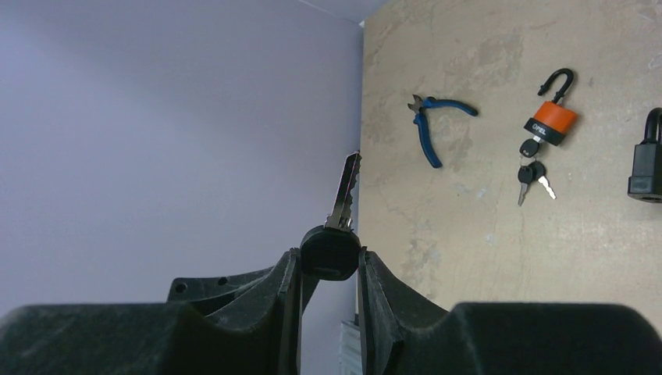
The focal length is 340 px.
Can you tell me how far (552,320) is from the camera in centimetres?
3.3

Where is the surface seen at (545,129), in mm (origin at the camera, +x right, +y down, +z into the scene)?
(255, -77, 413)

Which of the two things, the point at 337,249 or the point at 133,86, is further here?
the point at 133,86

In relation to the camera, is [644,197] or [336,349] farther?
[336,349]

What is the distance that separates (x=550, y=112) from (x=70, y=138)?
712mm

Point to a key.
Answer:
[343, 195]

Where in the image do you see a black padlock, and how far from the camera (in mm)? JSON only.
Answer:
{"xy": [646, 160], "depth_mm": 304}

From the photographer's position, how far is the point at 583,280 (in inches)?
15.18

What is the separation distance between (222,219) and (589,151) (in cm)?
59.6

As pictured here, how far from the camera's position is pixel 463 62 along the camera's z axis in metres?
0.560

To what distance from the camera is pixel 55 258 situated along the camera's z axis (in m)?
0.529

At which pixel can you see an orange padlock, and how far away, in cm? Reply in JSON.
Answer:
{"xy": [556, 121], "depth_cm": 40.6}

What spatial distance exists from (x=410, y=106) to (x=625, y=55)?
1.066 ft

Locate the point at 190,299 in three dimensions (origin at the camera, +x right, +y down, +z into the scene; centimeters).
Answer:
(-10.5, 7.7, 24.2)

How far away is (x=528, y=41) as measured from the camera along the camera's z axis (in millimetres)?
466

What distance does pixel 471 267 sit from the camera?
515 mm

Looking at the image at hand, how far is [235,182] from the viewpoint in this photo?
68.4 cm

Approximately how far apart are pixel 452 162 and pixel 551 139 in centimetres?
16.9

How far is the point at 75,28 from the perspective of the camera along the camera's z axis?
0.562 m

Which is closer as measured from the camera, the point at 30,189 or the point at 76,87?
the point at 30,189
